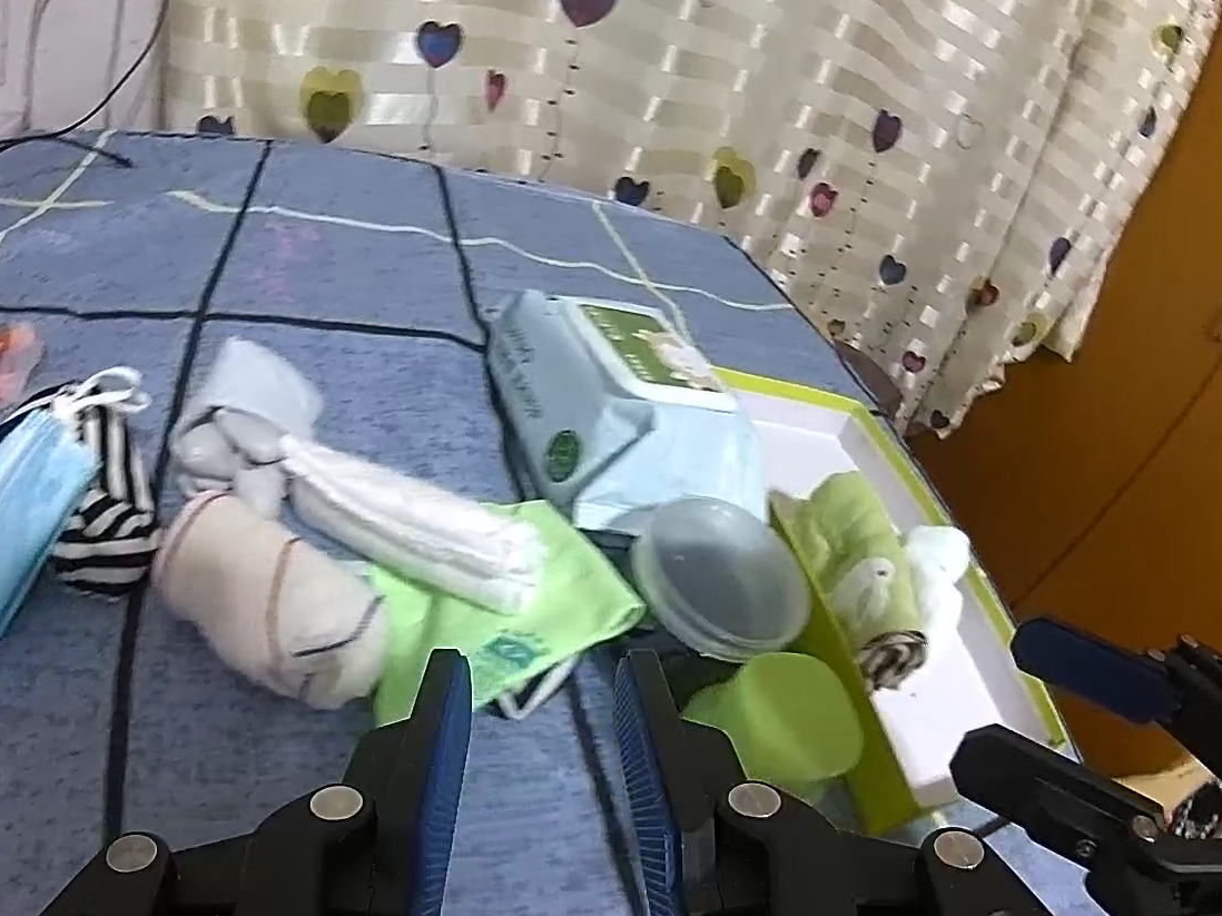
Query: Compared with the wipes pack at (619, 409), is the rolled sock at (263, 608) closer to the camera or farther from it?
Result: closer
Query: Which way across the photo must the wipes pack at (619, 409) be dragged so that it reaches the rolled sock at (263, 608)? Answer right or left.
Result: left
Query: Answer down or up: on screen, which way is the wipes pack at (619, 409) from the grey tub at (718, 574)?
Result: up
Query: What horizontal direction, left or right, takes the striped sock at (100, 518) to the wipes pack at (619, 409) in this picture?
Result: right
Query: Within the camera frame, is the wipes pack at (619, 409) situated up or down from the green cloth at (529, 602)?
Result: up
Query: Taking the grey tub at (718, 574) as the fixed target, in which direction, right or left, must the striped sock at (100, 518) travel within the frame?
Result: right
Query: Is the white folded cloth at (429, 518) small enough across to fit between gripper fingers set to 3 inches? Reply YES or NO.
Result: YES
